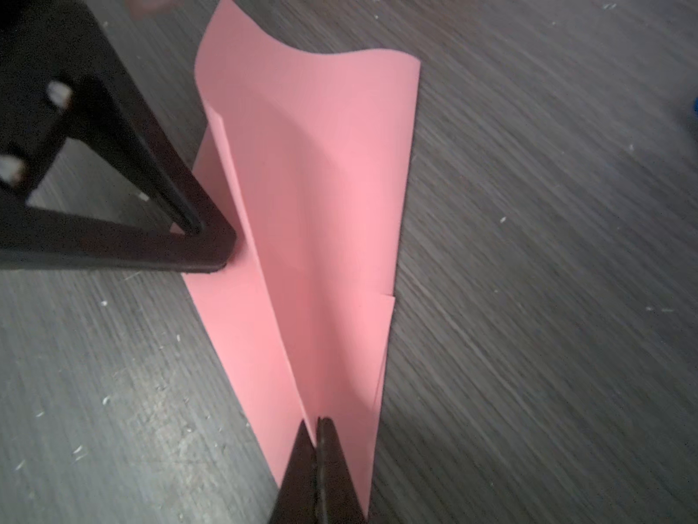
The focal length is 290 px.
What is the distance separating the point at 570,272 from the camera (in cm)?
11.8

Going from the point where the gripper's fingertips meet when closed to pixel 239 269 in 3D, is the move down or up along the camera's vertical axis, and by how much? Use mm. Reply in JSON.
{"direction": "up", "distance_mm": 49}

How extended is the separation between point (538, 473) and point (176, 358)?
0.129 metres

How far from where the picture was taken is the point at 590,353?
110 millimetres

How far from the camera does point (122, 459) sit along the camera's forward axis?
0.096 m

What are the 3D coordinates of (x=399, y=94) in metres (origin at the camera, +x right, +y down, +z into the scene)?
(0.022, -0.073, 0.140)

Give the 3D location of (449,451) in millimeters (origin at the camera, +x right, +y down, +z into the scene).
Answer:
(33, 59, 100)

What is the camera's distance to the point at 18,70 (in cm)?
5.9

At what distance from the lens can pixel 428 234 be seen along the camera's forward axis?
0.121 m

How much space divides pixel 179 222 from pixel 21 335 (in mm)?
82

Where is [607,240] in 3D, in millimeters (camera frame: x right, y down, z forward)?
(97, -7, 122)

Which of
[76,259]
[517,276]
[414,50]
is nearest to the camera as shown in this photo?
[76,259]

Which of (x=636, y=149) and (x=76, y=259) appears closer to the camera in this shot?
(x=76, y=259)

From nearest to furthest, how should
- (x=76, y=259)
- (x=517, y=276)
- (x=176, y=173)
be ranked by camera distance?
(x=76, y=259) → (x=176, y=173) → (x=517, y=276)

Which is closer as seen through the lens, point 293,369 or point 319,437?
point 319,437

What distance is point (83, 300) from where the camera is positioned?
4.41 inches

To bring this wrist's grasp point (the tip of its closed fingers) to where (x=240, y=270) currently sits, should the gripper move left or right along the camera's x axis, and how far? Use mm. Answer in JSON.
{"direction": "left", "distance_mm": 35}

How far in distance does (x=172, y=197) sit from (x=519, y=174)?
137 mm

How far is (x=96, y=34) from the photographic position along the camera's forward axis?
0.073 m

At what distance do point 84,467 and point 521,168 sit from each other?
20.0 centimetres

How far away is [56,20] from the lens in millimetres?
65

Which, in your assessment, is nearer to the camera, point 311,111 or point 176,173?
point 176,173

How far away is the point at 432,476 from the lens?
0.320ft

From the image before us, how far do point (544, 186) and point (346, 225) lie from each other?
3.24 inches

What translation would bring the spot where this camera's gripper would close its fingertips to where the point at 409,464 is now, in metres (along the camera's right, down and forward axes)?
(0.030, 0.011, 0.005)

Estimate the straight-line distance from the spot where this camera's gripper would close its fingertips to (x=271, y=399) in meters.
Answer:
0.021

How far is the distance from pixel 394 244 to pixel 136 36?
17.9 cm
